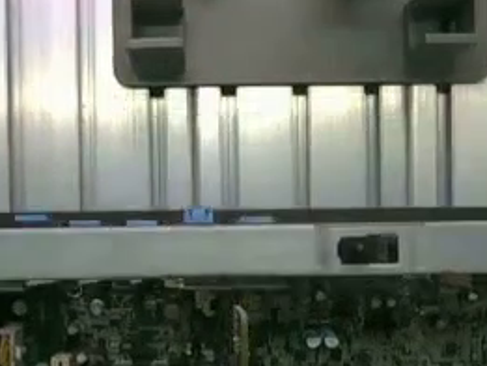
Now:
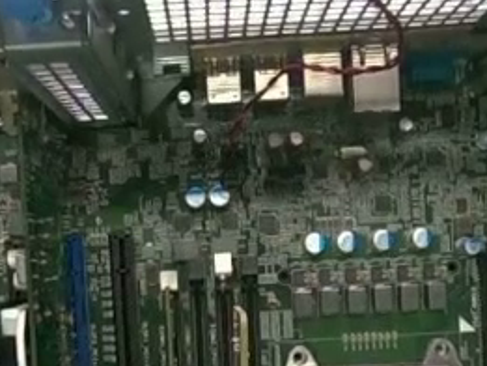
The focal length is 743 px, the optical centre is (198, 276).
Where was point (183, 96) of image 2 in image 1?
hidden
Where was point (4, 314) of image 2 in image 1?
out of view
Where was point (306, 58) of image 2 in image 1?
hidden
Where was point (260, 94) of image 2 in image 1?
hidden
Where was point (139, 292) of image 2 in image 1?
out of view
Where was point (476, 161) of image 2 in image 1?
out of view
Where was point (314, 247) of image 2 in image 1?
out of view
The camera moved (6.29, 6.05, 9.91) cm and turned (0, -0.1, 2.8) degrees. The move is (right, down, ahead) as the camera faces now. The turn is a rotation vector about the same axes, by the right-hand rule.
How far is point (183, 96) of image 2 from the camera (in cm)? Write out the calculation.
In image 1: hidden, so can't triangulate
Estimated depth ~ 28.1 cm
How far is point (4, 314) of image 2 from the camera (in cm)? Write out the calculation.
In image 1: out of view, so can't triangulate
Estimated depth ~ 23.5 cm
